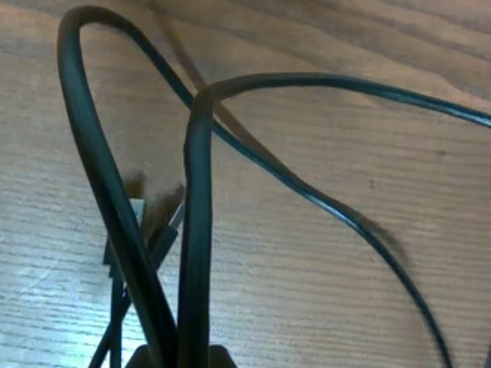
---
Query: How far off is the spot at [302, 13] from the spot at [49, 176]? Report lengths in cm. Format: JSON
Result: {"result_cm": 13.6}
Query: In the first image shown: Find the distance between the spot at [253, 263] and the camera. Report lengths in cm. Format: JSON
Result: {"result_cm": 23.1}
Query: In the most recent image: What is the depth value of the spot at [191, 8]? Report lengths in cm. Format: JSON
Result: {"result_cm": 21.4}
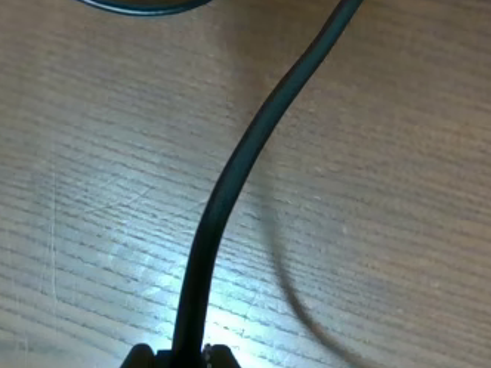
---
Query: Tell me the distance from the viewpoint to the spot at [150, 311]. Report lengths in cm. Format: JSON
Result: {"result_cm": 20.1}
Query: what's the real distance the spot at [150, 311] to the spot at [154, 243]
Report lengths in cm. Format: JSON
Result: {"result_cm": 3.1}
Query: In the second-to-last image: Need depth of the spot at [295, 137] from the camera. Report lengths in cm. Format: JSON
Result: {"result_cm": 23.1}
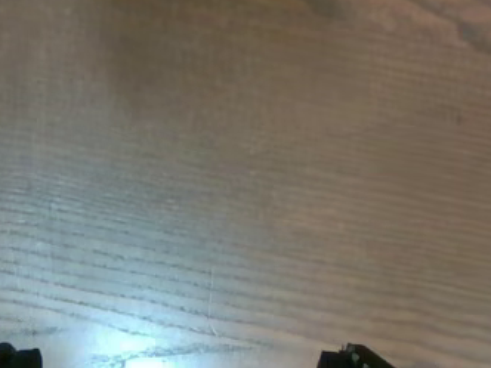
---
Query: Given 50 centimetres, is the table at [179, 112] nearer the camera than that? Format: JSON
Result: {"result": true}
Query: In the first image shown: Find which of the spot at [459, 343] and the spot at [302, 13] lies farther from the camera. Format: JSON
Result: {"result": "spot at [459, 343]"}
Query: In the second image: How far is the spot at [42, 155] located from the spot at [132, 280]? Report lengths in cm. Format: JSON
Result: {"result_cm": 6.3}
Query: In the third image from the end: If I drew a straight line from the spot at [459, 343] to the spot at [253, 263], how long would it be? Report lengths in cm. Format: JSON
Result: {"result_cm": 12.1}
